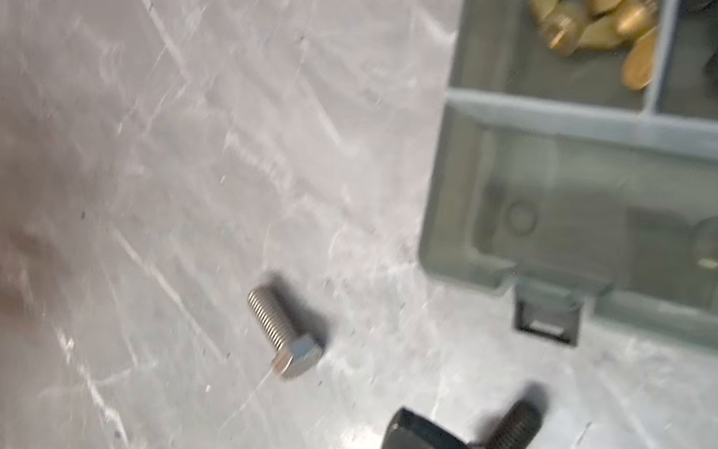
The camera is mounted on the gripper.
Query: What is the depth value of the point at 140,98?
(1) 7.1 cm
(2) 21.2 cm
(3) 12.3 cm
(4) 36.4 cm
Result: 4
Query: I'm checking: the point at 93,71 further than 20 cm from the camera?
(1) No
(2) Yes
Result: 2
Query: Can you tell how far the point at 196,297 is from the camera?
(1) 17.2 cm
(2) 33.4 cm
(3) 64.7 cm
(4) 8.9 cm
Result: 2
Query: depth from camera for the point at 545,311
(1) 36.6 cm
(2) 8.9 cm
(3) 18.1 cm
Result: 3
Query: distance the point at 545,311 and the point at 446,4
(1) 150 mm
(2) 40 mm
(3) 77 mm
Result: 1
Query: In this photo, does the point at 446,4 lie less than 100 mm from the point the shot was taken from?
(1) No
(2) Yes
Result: 1
